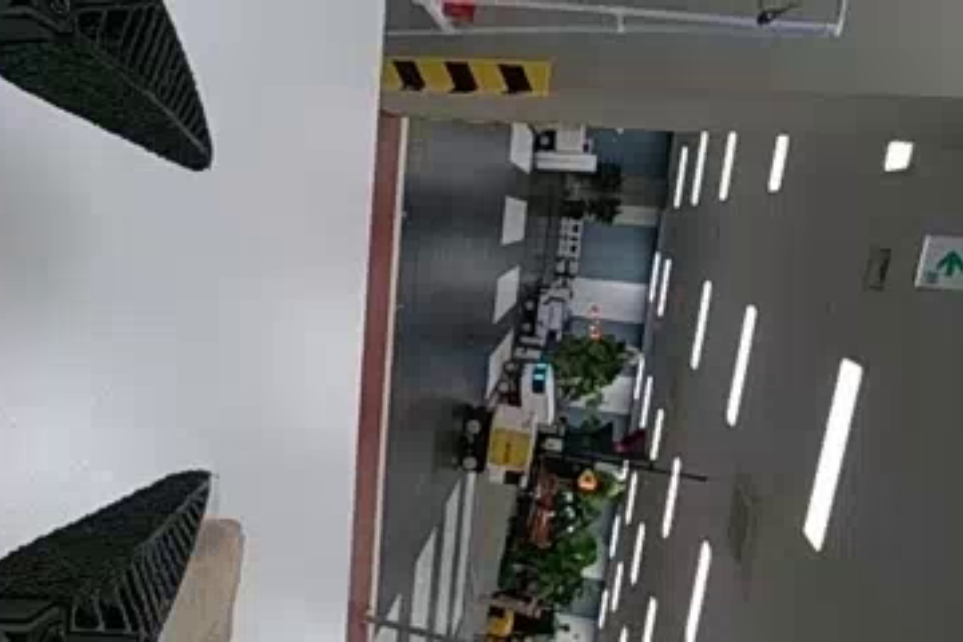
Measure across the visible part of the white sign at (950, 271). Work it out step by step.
Physical size ≈ 22.9 cm
Edges: (949, 291), (954, 238)
Size in pixels = √((954 − 949)² + (291 − 238)²) = 53 px
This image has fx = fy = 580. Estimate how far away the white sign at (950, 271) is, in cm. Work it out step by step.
Distance from the camera = focal length × physical size ÷ size in pixels = 580 × 22.9 ÷ 53 = 250.6 cm
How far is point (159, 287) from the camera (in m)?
0.28
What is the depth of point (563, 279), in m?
13.86
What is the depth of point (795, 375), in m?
4.50
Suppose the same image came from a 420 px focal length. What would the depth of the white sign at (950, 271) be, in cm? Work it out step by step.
Distance from the camera = focal length × physical size ÷ size in pixels = 420 × 22.9 ÷ 53 = 181.5 cm
